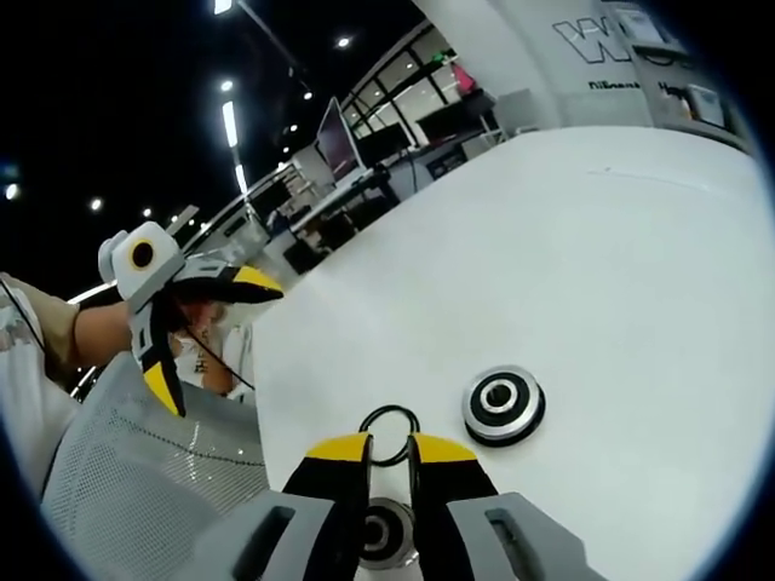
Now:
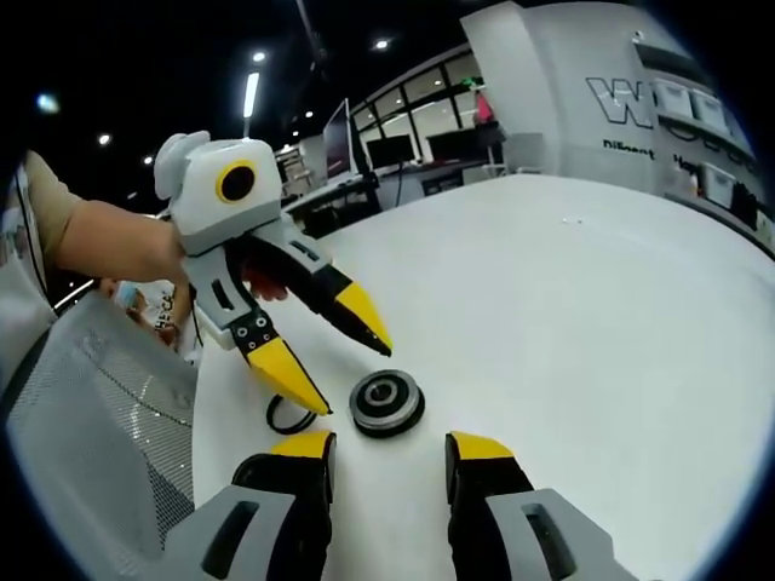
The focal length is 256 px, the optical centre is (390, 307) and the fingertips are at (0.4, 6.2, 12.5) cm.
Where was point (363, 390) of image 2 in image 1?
[478, 392]
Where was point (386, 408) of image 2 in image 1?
[506, 414]
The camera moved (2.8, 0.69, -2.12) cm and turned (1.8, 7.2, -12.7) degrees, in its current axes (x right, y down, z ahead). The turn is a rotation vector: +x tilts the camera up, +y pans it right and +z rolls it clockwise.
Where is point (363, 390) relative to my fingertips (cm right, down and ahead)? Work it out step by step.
Same point in image 1: (478, 392)
Lens distortion: too large to triangulate
Depth by eye ≈ 14.8 cm
Right of the camera ≈ -1.6 cm
Down from the camera ≈ 5.0 cm
Offset = (right, down, depth) − fingertips = (-1.6, 5.0, 14.8) − (0.4, 6.2, 12.5) = (-2.0, -1.2, 2.3) cm
Would the fingertips close on that exact spot? no
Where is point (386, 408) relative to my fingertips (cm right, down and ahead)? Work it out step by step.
Same point in image 1: (506, 414)
Lens distortion: too large to triangulate
Depth by eye ≈ 13.4 cm
Right of the camera ≈ -0.2 cm
Down from the camera ≈ 5.6 cm
Offset = (right, down, depth) − fingertips = (-0.2, 5.6, 13.4) − (0.4, 6.2, 12.5) = (-0.6, -0.6, 0.9) cm
Would the fingertips close on that exact spot? maybe
